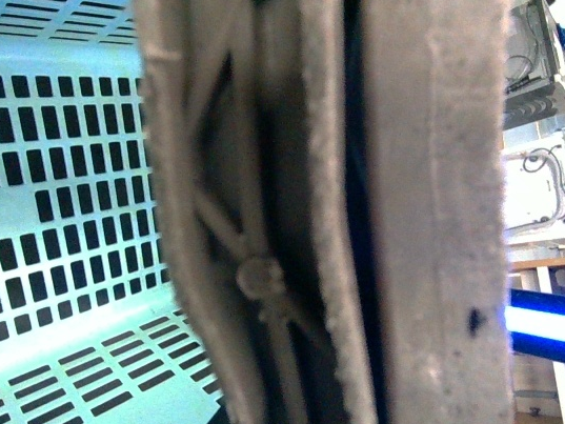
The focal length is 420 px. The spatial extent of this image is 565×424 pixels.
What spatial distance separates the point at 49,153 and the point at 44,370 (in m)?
0.147

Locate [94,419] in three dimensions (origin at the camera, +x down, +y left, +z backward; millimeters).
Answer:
(123, 111, -245)

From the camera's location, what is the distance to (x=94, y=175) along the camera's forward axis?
29.5cm

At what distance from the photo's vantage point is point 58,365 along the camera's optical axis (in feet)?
0.949

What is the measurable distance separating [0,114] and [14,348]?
151 mm

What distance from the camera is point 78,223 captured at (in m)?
0.293

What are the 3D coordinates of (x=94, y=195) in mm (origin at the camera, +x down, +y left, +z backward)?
(-12, 133, -297)

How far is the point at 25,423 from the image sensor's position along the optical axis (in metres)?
0.240

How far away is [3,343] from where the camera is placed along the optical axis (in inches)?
10.73

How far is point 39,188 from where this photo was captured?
273 mm

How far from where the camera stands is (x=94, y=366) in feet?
0.952

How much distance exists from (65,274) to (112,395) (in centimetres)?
9.0

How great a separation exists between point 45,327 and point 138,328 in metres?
0.066

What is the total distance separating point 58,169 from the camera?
27.8 cm
